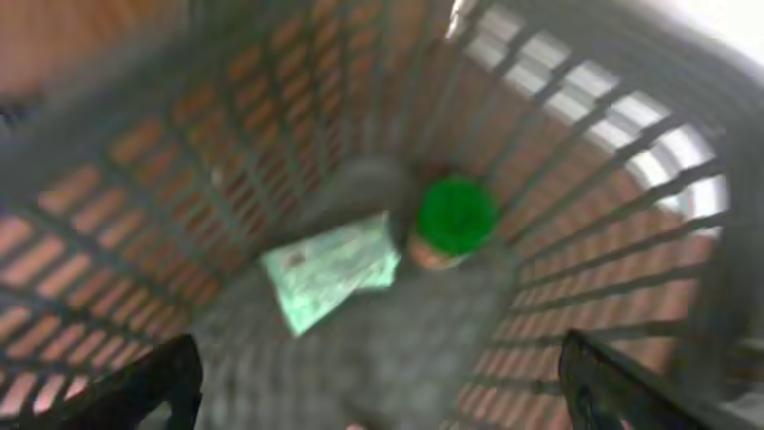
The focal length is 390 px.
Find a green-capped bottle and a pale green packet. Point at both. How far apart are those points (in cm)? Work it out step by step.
Green-capped bottle: at (455, 215), depth: about 35.7 cm
Pale green packet: at (332, 269), depth: about 36.0 cm
Gap across the image: about 12.4 cm
Depth gap = 36.0 - 35.7 = 0.3 cm
Total distance = sqrt(gap across the image^2 + depth gap^2) = sqrt(12.4^2 + 0.3^2) = 12.4 cm
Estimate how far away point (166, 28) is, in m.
0.188
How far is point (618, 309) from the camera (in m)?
0.231
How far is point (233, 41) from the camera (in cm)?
20.8
